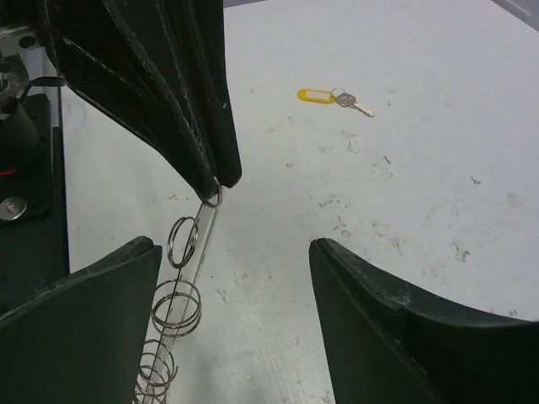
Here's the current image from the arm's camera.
Does a move to the right take the gripper toward the yellow tag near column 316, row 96? Yes or no? Answer: yes
which way from the jaws is the plain silver key in the image, right or left? Answer: right
Along the gripper's pointing axis, does a displacement of 700 mm bring the fingertips beyond the plane level with the yellow tag? Yes or no? Answer: yes
